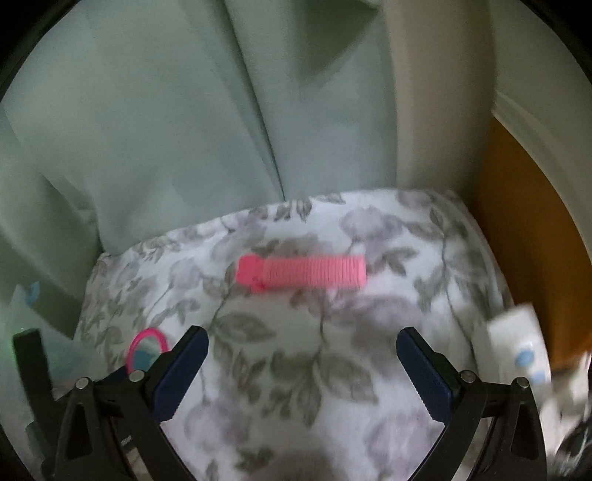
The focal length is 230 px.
Question: Can you tell how far the point at (419, 252) is from the camera, in cm? Reply in plain English.
Answer: The depth of the point at (419, 252) is 18.0cm.

Question: Any ribbed pink hair clip in view? (Y/N)
Answer: Y

